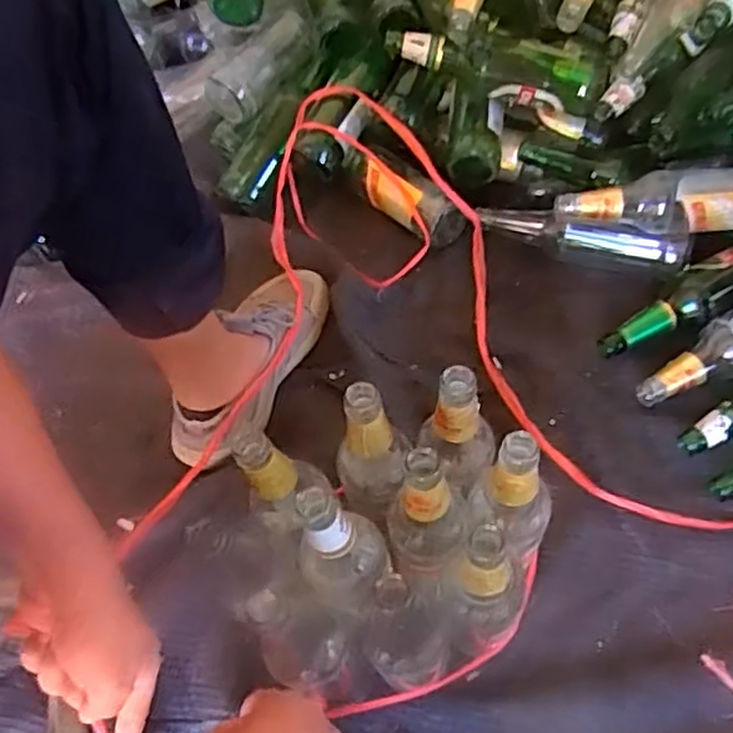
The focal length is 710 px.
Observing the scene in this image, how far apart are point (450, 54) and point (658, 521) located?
22.47 inches

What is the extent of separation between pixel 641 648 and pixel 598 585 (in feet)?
0.224

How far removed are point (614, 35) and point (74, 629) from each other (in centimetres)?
79.6

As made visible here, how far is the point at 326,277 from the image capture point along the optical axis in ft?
2.900

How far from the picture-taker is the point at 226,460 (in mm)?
769

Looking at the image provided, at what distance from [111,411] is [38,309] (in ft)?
0.567

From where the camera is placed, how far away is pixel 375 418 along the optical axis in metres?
0.534

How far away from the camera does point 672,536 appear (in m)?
0.691

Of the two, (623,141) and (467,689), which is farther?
(623,141)

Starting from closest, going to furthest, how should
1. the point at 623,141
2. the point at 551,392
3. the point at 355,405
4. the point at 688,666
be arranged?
1. the point at 355,405
2. the point at 688,666
3. the point at 551,392
4. the point at 623,141

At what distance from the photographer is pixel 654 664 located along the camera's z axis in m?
0.629

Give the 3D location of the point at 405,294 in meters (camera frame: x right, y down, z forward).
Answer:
(0.050, -0.088, 0.879)

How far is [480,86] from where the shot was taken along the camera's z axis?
84.7 cm

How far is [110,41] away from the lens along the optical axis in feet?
1.569

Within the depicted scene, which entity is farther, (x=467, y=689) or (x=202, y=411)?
(x=202, y=411)

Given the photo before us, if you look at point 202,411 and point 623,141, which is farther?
point 623,141

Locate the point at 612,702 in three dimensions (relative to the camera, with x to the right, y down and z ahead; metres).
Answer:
(0.221, 0.301, 0.615)

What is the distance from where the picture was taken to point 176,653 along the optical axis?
2.261 feet

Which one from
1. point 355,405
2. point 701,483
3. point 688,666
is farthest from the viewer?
point 701,483

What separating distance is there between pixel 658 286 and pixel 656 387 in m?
0.148

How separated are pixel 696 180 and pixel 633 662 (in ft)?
1.683

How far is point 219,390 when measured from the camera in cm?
75.5

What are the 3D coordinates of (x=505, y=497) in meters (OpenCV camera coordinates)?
(0.105, 0.100, 0.530)
